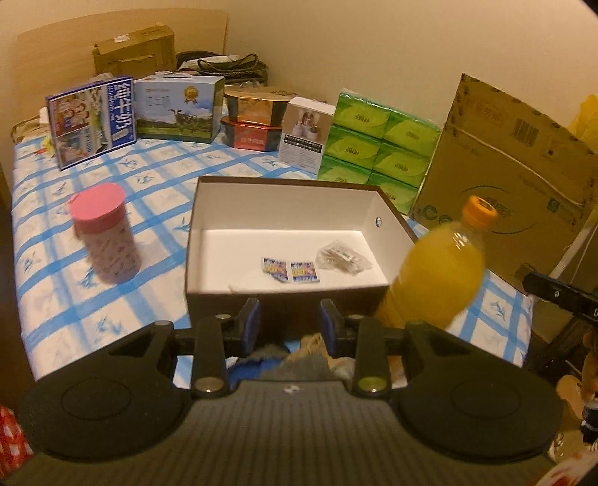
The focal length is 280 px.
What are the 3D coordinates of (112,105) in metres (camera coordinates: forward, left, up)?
(0.636, 0.535, 0.393)

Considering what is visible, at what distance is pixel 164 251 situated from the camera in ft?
1.50

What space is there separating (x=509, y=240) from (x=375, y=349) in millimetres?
662

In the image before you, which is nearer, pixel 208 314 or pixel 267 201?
pixel 208 314

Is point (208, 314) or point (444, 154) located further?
point (444, 154)

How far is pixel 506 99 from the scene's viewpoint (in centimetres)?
40.1

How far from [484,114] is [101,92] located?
3.232ft

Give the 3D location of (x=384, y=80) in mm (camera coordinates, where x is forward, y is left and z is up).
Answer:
(1043, -409, 692)

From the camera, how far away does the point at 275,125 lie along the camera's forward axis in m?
0.79

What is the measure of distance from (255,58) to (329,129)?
1042 mm

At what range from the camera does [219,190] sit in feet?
1.54

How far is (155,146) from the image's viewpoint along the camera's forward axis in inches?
30.20

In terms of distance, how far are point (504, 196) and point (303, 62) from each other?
120.4cm

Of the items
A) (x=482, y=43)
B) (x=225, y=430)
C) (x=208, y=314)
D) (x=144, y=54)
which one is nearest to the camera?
(x=225, y=430)

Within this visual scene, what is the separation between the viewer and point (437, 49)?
81.2 cm

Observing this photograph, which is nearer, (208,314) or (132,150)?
(208,314)

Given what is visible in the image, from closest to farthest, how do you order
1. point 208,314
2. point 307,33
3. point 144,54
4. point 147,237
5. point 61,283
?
point 208,314, point 61,283, point 147,237, point 144,54, point 307,33

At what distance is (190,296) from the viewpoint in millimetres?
271

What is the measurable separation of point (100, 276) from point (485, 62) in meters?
1.30

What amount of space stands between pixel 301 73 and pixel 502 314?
4.589ft

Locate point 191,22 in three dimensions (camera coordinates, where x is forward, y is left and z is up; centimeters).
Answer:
(125.5, 61.9, 132.4)

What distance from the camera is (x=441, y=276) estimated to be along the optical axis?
0.23 meters

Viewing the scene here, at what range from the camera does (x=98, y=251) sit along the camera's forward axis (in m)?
0.34
